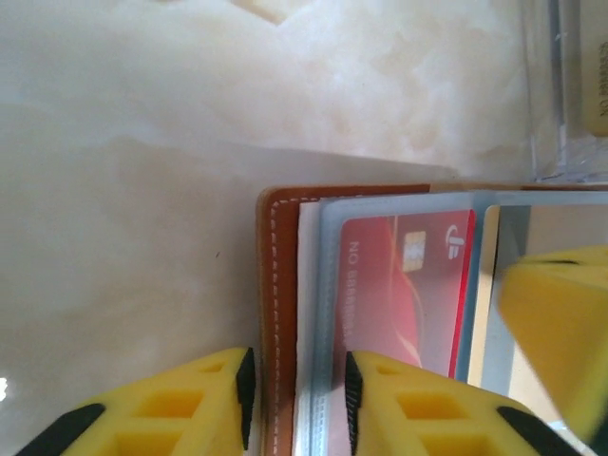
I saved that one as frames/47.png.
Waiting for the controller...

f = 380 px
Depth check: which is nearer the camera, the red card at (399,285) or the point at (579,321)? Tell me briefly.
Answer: Going with the point at (579,321).
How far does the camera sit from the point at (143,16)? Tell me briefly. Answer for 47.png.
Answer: Roughly 7.7 centimetres from the viewpoint.
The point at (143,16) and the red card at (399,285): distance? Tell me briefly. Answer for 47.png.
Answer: Estimated: 8.7 centimetres.
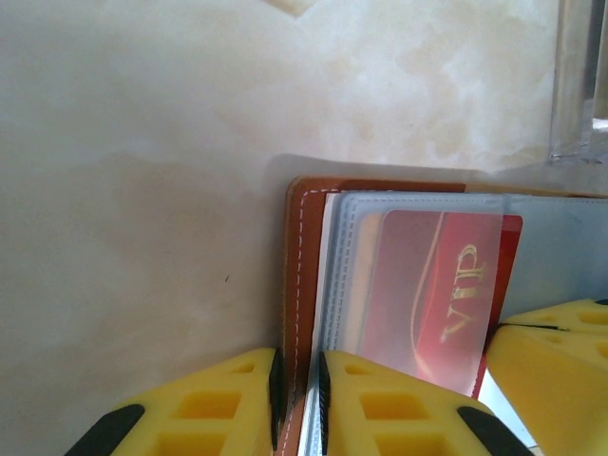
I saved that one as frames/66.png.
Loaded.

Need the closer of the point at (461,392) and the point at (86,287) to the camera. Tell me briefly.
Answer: It's the point at (86,287).
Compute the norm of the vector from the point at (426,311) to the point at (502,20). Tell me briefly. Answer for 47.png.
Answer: Looks like 9.8 centimetres.
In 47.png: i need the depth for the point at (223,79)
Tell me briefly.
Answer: Maybe 8.6 centimetres.
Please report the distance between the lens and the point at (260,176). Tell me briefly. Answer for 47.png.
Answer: About 9.5 centimetres from the camera.
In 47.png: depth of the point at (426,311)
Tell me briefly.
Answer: About 10.9 centimetres from the camera.
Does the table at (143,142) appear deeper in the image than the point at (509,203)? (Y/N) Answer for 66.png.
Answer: N.
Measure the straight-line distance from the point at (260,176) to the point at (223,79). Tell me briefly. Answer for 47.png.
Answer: It's about 2.4 centimetres.
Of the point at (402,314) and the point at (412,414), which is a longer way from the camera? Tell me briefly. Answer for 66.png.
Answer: The point at (402,314) is deeper.
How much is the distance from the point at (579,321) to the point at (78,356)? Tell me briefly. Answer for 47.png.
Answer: Around 11.2 centimetres, point to point.
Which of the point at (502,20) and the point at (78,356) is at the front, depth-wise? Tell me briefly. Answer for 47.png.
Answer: The point at (78,356) is in front.
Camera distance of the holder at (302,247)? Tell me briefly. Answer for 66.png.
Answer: 8.4 centimetres from the camera.
